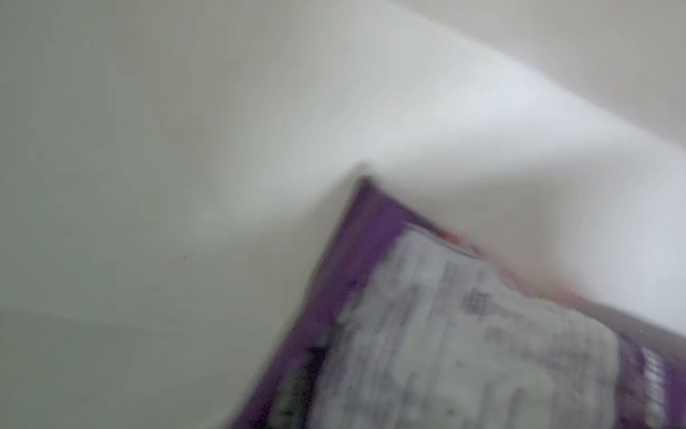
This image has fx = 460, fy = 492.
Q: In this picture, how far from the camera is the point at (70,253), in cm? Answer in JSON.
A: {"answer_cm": 11.7}
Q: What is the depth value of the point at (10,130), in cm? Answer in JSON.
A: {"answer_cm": 11.9}
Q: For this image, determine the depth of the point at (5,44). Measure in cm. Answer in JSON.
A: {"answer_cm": 12.0}
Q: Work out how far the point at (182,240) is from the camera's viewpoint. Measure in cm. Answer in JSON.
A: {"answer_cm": 11.9}
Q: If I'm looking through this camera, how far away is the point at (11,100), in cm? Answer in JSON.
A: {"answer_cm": 11.9}
